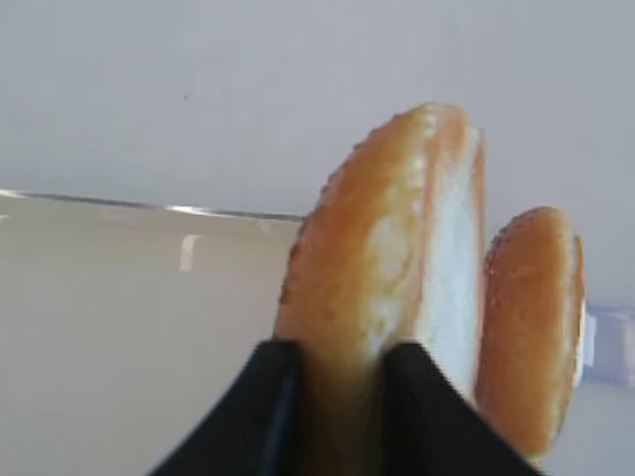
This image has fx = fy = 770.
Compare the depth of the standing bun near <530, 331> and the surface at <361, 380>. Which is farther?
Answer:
the standing bun near <530, 331>
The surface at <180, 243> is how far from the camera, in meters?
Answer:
roughly 0.374 m
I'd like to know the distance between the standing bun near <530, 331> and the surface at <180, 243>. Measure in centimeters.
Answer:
roughly 18.6 cm
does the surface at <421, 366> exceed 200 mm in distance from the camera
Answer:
no
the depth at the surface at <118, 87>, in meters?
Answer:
roughly 0.389 m
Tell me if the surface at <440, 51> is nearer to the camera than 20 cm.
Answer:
no
